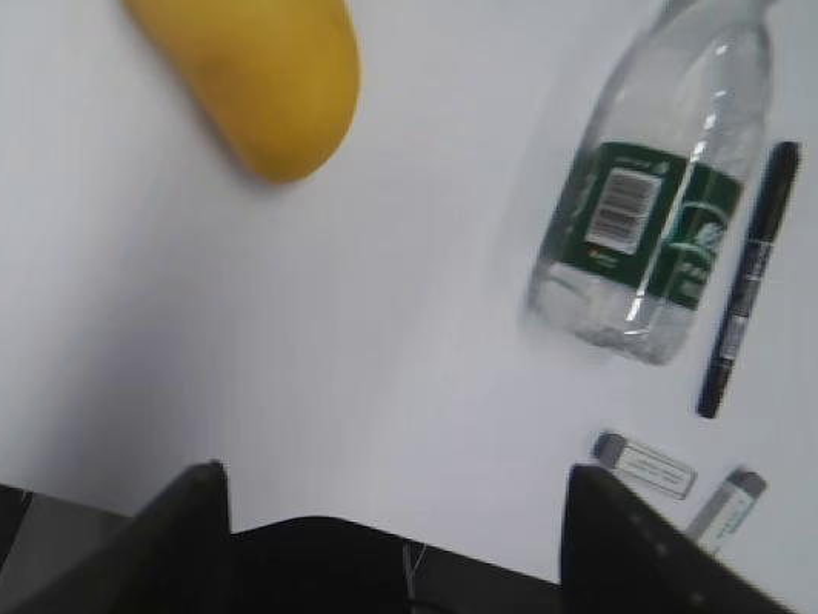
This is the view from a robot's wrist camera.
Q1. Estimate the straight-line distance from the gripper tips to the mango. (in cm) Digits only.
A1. 16.9

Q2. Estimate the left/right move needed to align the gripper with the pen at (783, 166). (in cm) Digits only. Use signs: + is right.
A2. 18.5

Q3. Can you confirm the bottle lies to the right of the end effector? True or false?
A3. True.

